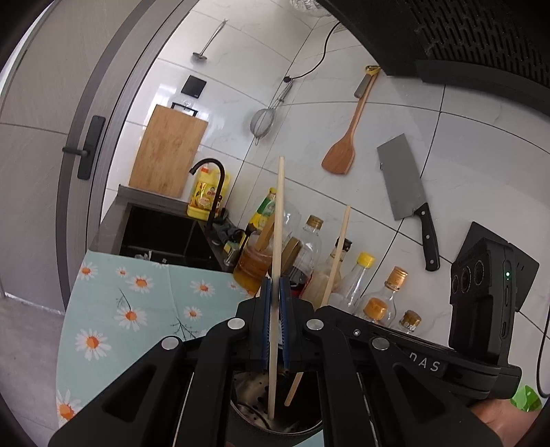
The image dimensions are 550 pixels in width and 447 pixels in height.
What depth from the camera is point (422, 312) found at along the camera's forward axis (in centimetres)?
30.0

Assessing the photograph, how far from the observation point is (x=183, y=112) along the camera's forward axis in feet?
2.407

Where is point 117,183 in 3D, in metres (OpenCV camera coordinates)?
(-0.687, -0.202, 0.713)

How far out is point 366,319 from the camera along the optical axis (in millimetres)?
293

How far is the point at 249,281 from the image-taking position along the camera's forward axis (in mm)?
559

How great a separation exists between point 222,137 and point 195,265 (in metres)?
0.577

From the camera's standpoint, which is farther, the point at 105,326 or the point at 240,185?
the point at 240,185

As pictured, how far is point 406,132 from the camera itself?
37.9cm

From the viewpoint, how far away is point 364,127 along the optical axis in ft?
1.553

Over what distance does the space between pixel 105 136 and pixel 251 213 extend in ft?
2.391

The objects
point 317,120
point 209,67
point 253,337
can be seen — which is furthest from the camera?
point 209,67

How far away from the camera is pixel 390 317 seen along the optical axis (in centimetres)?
30.7

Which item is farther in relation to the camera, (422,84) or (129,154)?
(129,154)

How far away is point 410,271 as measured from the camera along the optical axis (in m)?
0.339

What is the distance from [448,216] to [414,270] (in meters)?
0.120

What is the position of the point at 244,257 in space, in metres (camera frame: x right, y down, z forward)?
(-0.086, 0.072, 0.564)

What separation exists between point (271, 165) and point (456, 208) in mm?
640
